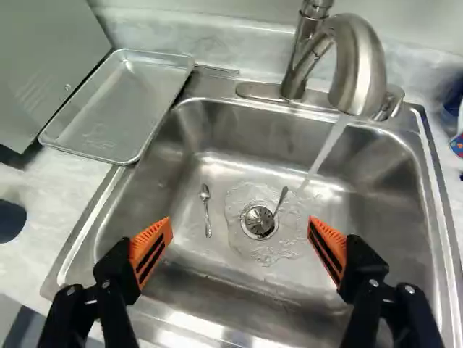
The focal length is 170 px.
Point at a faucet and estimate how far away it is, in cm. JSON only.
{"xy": [357, 90], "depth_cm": 16.0}
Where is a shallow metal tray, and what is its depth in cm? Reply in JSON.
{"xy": [108, 122], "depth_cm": 38.2}
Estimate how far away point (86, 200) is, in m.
0.312
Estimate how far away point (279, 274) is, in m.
0.454
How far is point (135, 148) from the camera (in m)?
0.351
